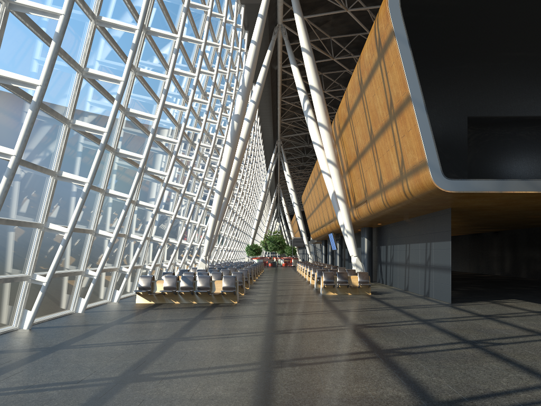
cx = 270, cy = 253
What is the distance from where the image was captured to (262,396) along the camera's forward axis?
5184 mm

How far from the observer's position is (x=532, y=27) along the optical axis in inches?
554

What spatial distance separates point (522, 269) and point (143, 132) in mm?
26506

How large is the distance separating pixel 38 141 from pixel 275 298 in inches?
373

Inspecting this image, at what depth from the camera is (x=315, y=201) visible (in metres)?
37.6

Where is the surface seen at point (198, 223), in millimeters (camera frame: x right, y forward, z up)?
(-3591, 23193, 1479)

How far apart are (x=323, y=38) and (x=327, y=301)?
79.9 feet

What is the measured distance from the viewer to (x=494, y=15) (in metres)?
13.2

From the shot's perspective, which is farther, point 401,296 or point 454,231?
point 454,231

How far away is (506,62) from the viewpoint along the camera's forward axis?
16.7m

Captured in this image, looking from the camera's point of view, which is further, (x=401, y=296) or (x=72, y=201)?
(x=401, y=296)

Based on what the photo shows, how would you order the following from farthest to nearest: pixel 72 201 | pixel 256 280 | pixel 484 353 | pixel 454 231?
pixel 454 231 > pixel 256 280 > pixel 72 201 > pixel 484 353

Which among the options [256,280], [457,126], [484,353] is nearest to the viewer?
[484,353]

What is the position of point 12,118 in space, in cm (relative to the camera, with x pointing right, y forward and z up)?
(-441, 796, 231)

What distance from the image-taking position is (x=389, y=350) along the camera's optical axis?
7612 millimetres

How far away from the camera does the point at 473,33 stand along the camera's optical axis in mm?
14230

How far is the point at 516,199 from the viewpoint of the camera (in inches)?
485

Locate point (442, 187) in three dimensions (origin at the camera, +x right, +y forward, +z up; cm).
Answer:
(411, 1113, 157)

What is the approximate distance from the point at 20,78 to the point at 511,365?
8.39 meters

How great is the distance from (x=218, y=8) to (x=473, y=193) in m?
14.0

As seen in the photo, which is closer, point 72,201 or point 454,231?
point 72,201

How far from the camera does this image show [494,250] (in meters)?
34.6

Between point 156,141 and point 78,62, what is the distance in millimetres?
6032
